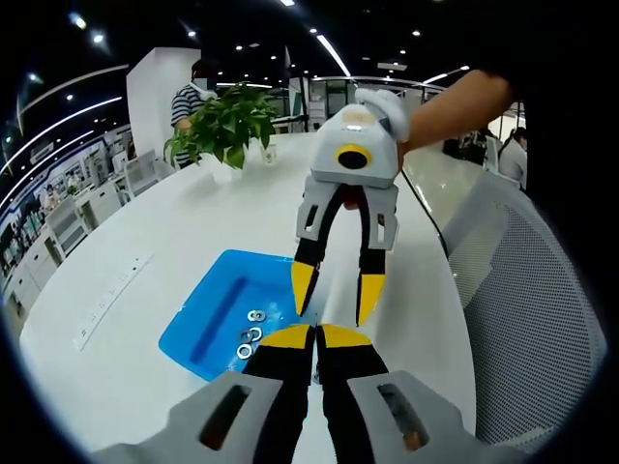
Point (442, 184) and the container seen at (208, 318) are 330 cm apart.
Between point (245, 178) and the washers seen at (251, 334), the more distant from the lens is point (245, 178).
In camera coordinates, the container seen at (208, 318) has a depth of 22 cm.
